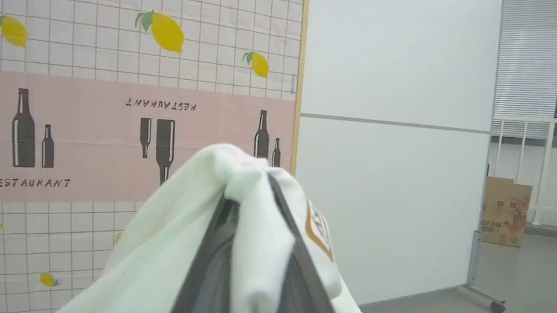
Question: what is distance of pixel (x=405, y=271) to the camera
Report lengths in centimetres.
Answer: 142.7 centimetres

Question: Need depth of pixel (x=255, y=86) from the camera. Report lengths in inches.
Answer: 33.5 inches

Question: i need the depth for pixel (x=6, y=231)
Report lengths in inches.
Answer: 24.4 inches

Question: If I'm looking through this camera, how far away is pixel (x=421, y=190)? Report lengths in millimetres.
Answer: 1395 millimetres

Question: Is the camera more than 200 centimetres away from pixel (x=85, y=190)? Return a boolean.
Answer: false

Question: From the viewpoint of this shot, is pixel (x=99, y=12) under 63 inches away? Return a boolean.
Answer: true

